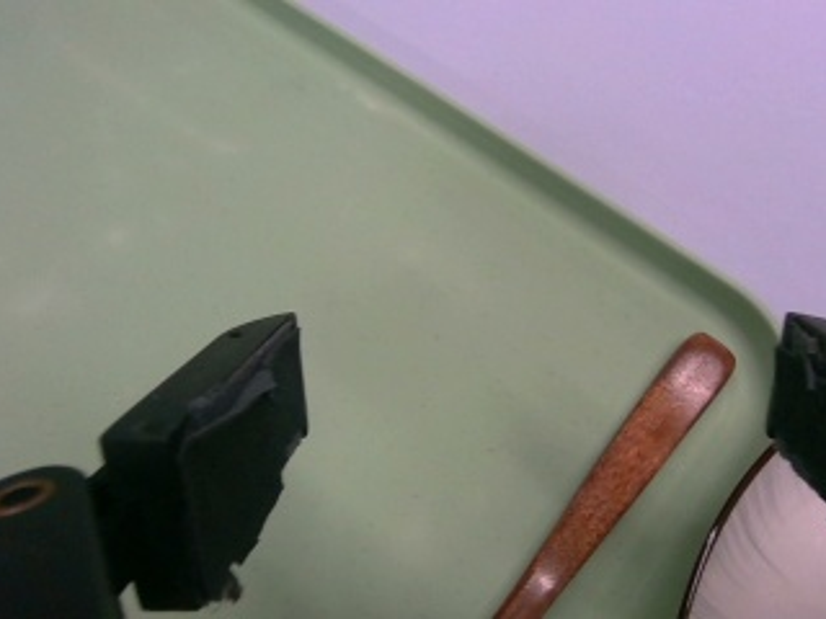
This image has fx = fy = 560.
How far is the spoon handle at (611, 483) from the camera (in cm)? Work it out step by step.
Real size ≈ 1.3 cm
Endpoints: (591, 468), (633, 499)
Size in pixels = sqrt((633 - 591)^2 + (499 - 468)^2) = 52 px
Depth = focal length * real size / size in pixels = 560 * 1.3 / 52 = 14.0 cm
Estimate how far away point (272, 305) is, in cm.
17.7
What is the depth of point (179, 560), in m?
0.06
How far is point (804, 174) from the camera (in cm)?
20.3
